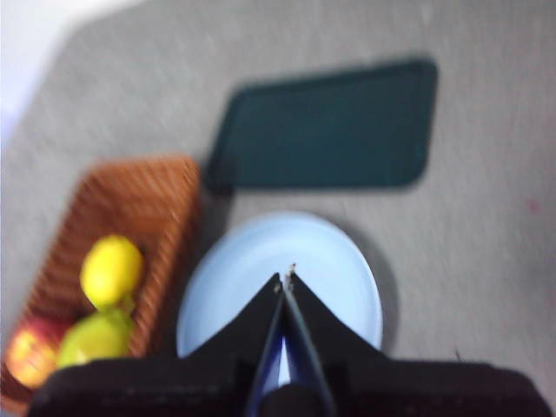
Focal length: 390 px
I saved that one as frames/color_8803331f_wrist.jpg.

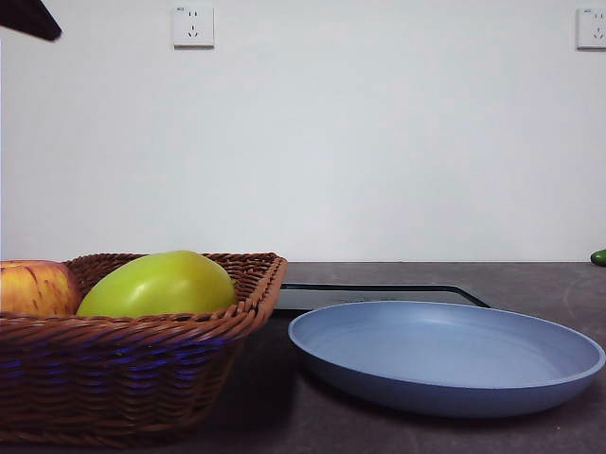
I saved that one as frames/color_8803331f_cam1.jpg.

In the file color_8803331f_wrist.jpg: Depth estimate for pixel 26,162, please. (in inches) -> about 28.6 inches
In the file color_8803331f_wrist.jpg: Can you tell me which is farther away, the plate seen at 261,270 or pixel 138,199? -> pixel 138,199
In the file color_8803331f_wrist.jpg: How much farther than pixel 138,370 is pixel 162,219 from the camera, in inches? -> about 17.1 inches
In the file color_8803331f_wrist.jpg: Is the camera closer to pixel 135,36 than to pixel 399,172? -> no
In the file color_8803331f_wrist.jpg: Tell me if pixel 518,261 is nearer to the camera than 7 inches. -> no
